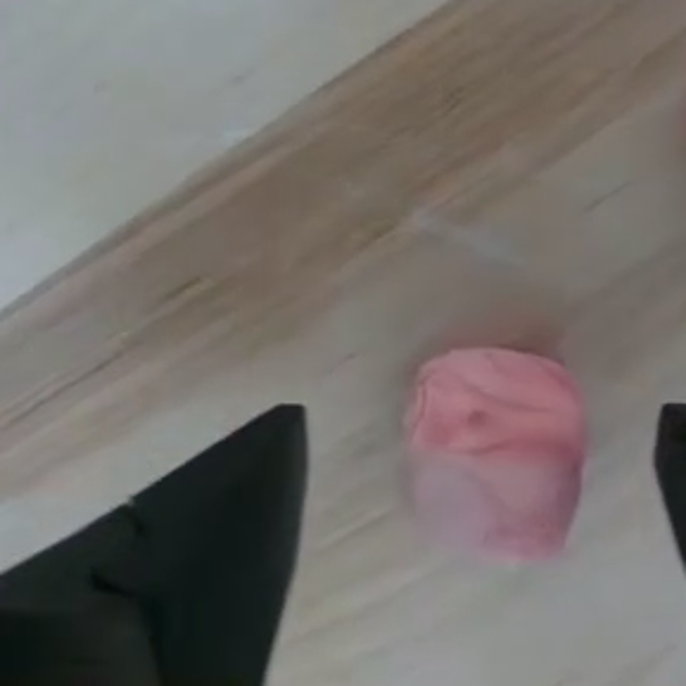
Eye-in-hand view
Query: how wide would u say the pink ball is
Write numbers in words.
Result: twenty-four millimetres
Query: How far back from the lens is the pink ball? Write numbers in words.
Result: one hundred three millimetres
